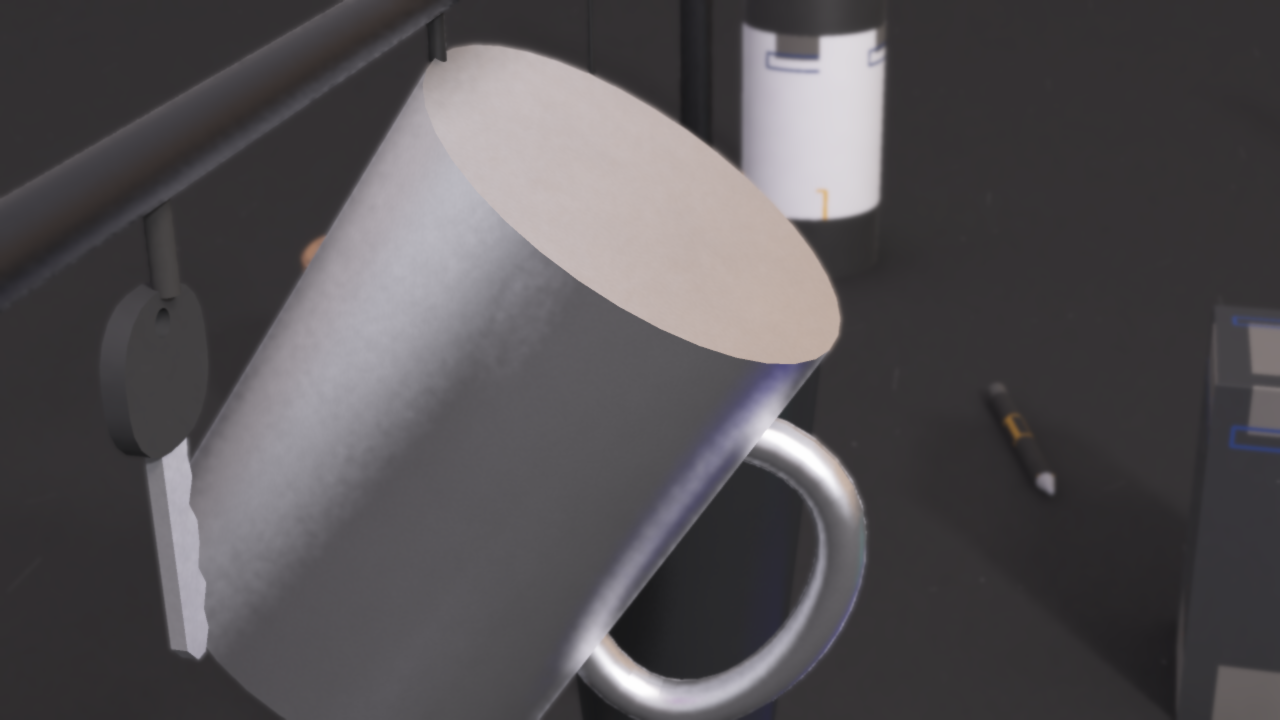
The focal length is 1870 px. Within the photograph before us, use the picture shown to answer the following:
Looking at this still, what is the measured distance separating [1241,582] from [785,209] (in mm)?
521

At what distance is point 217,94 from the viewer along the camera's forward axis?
0.25m

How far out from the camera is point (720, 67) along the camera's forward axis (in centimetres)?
168.6

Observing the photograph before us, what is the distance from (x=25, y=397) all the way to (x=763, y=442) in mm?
770

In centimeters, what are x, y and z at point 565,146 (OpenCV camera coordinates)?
(-1.4, -3.9, 34.0)

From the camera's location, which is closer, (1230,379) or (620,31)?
(1230,379)

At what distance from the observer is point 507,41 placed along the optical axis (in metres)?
1.79

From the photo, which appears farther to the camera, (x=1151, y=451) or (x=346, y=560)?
(x=1151, y=451)

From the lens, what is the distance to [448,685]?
0.34 metres

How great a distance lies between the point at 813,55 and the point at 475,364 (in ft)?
2.77

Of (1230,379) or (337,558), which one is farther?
(1230,379)

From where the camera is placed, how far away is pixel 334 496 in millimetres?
330

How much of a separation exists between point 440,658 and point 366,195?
0.09m

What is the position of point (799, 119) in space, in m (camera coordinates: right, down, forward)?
(0.097, -0.147, 1.143)

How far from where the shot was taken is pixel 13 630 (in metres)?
0.80

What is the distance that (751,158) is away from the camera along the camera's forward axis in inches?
46.31

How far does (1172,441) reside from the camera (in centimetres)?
95.8
